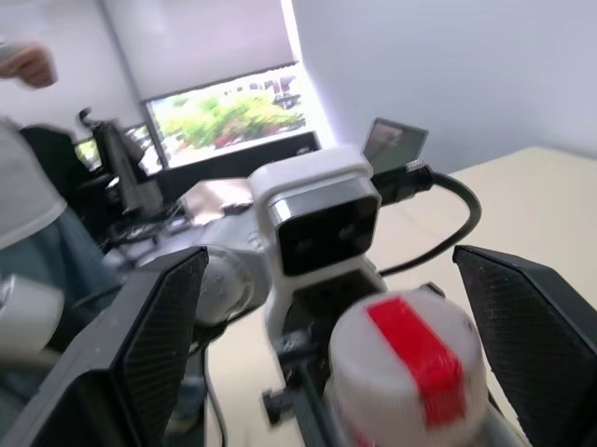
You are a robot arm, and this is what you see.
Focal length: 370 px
How far is point 141,399 from where the picture was taken?
(a) 2.5 inches (b) 4.8 inches

(a) 2.5 inches

Guess how far point 208,325 is from the lens.
(a) 45.6 inches (b) 9.9 inches (c) 21.2 inches

(b) 9.9 inches

is point 178,341 further away than 4 inches from cam
(a) No (b) Yes

(a) No

Distance between point 208,325 and point 178,341 please
(a) 12.1 inches (b) 4.1 inches (c) 7.1 inches (d) 20.8 inches

(c) 7.1 inches

which of point 18,303 and point 403,397 does the camera see from farther away
(a) point 18,303 (b) point 403,397

(a) point 18,303

Point 250,261 and point 298,226: distance?
(a) 17.2 inches (b) 34.0 inches (c) 4.4 inches (d) 8.7 inches

(c) 4.4 inches

